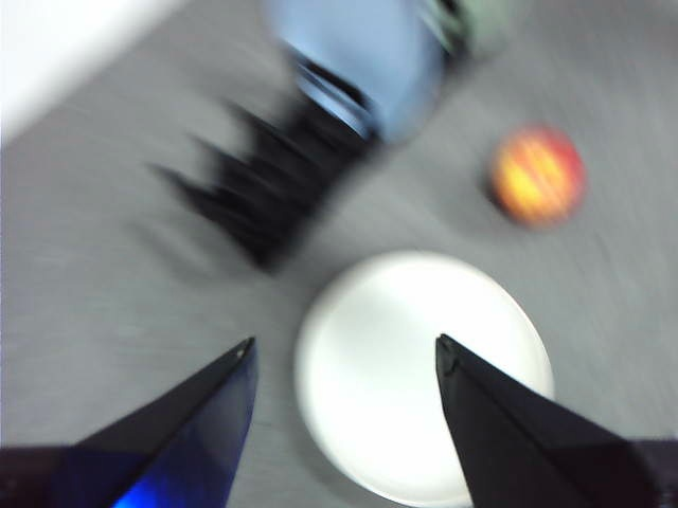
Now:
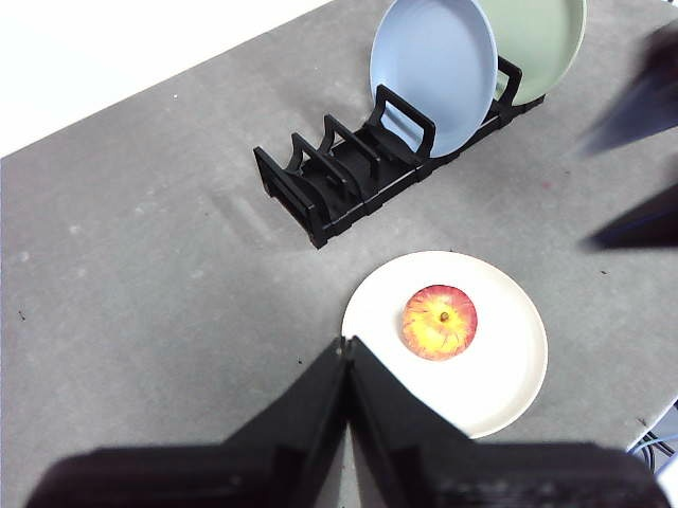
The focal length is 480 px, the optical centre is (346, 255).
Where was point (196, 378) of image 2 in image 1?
hidden
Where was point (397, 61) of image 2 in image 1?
[324, 29]
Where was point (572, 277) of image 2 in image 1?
[566, 265]
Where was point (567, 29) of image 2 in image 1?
out of view
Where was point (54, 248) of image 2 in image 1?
out of view
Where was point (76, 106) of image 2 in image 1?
out of view
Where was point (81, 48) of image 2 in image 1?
out of view
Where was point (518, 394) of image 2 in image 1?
hidden
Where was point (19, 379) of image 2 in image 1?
out of view
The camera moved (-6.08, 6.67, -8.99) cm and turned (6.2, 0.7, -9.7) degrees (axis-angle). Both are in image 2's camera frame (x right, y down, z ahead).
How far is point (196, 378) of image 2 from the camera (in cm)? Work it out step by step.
In image 1: hidden, so can't triangulate
Depth: about 50.1 cm
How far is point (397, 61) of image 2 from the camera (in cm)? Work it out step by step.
In image 1: (324, 29)
Lens distortion: small
With the camera's turn undone = (324, 29) rotated by (-6.2, -0.7, 9.7) degrees = (352, 88)
Disparity in x = 352 - 397 = -45 px
Pixels from centre = 352 - 346 = 6 px
Depth = (focal length * move right - pixels from centre * move ahead) / disparity = (480 * (-6.08) - 6 * (-8.99)) / (-45) = (-2918.4 - (-53.94)) / (-45) = -2864.46 / (-45) = 63.7 cm
